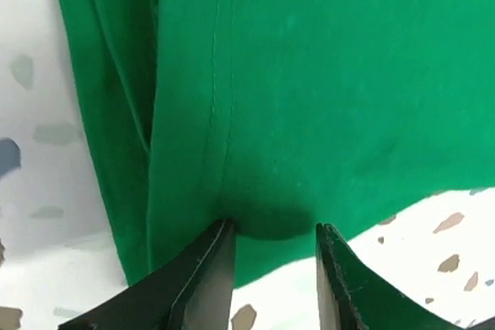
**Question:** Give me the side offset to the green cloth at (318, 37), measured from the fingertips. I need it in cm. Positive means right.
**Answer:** 1.4

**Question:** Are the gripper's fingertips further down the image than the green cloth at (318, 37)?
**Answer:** yes

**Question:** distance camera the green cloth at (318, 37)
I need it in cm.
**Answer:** 14.1

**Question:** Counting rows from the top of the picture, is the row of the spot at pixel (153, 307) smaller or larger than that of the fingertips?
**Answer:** larger

